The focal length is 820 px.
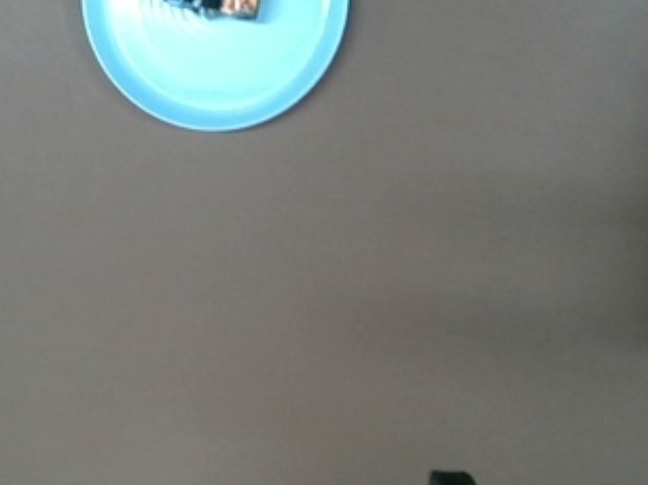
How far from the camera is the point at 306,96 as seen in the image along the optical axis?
1.923 ft

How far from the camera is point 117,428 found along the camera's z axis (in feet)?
2.08

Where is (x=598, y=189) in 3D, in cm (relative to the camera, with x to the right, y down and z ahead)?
(19.2, -3.8, 60.2)

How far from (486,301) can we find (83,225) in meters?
0.30

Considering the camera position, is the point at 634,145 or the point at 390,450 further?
the point at 390,450

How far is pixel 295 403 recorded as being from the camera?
2.071 ft

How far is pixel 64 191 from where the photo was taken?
59.7cm

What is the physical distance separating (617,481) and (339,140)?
33.0 centimetres

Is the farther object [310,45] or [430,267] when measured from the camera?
[430,267]

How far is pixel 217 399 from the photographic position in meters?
0.63

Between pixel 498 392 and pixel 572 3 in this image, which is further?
pixel 498 392

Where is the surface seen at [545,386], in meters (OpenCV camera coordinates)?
(0.161, 0.106, 0.631)

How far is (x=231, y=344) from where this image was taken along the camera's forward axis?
0.62m

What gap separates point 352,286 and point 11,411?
285 millimetres

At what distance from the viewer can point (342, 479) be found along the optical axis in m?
0.64

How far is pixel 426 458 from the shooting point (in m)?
0.64

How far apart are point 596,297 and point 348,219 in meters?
0.19

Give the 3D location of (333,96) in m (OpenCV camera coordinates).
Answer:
(0.006, -0.105, 0.587)

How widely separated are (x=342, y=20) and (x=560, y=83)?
0.16 m

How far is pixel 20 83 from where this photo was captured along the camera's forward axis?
58.0 cm

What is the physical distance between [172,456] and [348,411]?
0.464 ft
